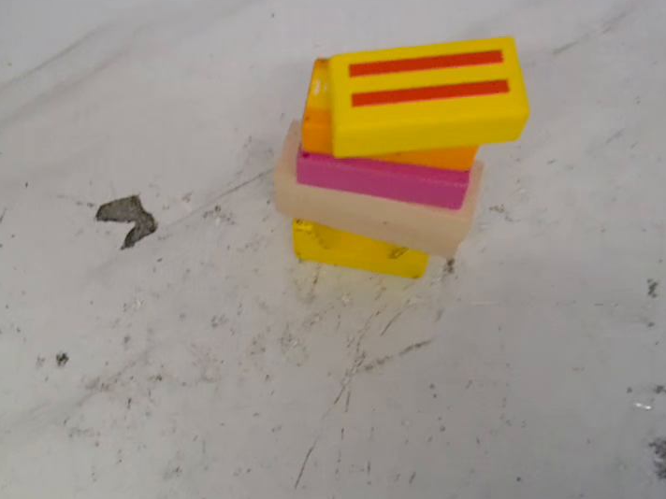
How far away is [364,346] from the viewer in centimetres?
27.8

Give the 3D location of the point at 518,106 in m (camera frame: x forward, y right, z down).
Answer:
(0.205, 0.053, -0.038)

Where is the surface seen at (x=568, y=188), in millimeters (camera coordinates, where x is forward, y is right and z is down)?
(315, 104, -23)

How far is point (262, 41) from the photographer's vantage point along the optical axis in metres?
0.355

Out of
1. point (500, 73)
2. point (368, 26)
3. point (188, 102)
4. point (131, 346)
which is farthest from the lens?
point (368, 26)

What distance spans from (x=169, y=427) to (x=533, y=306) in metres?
0.165

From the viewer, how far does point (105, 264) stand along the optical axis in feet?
0.962

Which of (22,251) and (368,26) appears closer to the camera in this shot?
(22,251)

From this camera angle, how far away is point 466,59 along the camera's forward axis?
0.698ft

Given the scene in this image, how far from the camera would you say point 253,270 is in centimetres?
29.3

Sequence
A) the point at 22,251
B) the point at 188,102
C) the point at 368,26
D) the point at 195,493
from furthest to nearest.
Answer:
the point at 368,26 → the point at 188,102 → the point at 22,251 → the point at 195,493

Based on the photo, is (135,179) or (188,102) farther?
(188,102)

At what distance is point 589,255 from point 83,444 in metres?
0.235

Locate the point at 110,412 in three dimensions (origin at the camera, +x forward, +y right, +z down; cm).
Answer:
(26.1, -9.8, 6.7)

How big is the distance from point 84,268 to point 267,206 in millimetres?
93

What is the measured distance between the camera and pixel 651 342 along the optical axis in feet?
0.925

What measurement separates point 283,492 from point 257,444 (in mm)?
22

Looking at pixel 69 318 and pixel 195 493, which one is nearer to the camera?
pixel 195 493

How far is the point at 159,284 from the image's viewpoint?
0.948 ft

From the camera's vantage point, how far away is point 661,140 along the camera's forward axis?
1.076ft

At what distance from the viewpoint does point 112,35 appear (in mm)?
358

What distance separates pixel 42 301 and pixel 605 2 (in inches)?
12.46

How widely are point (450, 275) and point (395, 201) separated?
0.066m
